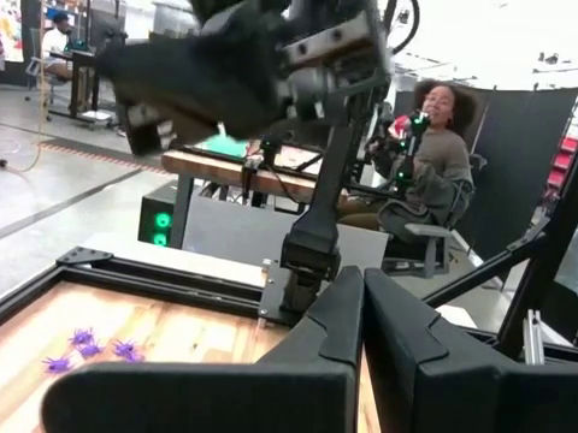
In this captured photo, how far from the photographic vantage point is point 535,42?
13.684 ft

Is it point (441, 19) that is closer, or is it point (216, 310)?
point (216, 310)

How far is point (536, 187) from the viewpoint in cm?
274.4

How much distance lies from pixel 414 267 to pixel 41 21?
572.4 cm

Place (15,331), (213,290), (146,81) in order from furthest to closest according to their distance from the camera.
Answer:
(213,290) > (15,331) > (146,81)

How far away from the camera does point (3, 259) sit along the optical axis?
7.322 feet

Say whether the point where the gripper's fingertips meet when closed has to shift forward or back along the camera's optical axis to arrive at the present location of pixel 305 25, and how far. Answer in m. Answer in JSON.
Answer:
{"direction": "forward", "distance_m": 0.106}

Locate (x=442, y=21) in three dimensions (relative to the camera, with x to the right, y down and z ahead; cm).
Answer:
(186.2, -237.7, 455.4)

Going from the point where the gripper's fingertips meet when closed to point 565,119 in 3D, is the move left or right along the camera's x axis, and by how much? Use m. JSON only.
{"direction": "right", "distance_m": 1.973}

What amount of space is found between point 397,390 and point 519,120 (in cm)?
376.6

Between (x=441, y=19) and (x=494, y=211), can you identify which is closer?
(x=494, y=211)

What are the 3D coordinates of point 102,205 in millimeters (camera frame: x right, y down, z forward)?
(-1435, -88, 3187)

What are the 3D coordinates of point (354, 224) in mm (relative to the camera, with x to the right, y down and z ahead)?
(308, 37, 1798)

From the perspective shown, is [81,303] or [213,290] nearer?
[81,303]

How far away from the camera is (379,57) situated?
19.3 centimetres

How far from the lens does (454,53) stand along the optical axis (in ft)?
15.084

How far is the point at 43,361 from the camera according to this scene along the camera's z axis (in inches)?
18.32

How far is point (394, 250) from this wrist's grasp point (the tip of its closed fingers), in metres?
1.822

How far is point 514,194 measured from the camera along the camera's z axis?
2.994 m

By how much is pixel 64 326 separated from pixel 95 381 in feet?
1.880

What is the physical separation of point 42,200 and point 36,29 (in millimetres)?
3470

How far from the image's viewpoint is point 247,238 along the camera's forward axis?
5.146 feet

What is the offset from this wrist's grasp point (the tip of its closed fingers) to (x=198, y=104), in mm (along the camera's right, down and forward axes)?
(-67, -77, 95)

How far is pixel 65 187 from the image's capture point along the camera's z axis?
3384 mm

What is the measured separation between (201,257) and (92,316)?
0.239 metres

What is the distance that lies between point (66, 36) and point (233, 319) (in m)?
5.839

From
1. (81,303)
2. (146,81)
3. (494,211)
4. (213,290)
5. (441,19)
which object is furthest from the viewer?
(441,19)
